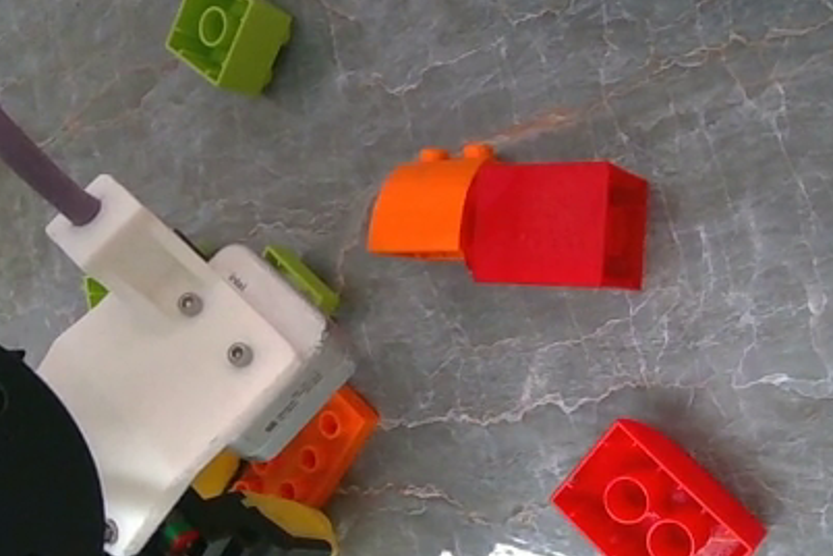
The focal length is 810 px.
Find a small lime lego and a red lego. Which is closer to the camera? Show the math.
Small lime lego: pixel (228, 28), depth ≈ 27.3 cm
Red lego: pixel (657, 521), depth ≈ 21.3 cm
Compare the depths: 21.3 < 27.3
Closer to the camera: red lego
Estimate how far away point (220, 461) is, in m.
0.283
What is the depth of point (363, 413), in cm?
27.7
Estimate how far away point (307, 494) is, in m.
0.289
